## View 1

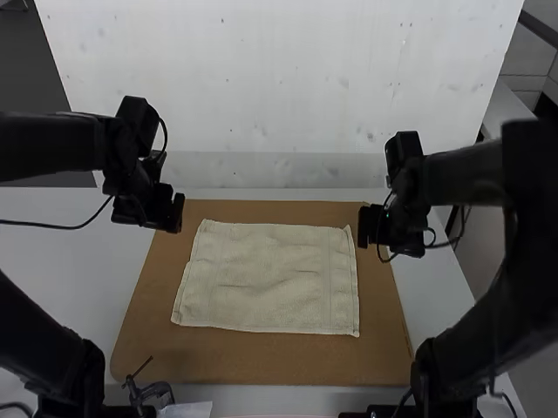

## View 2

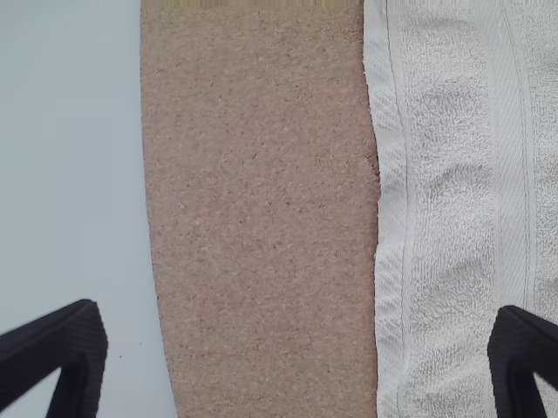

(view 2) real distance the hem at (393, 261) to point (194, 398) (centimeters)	13
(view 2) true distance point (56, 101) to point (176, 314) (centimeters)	14
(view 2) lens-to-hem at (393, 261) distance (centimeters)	23
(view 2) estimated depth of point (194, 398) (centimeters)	24
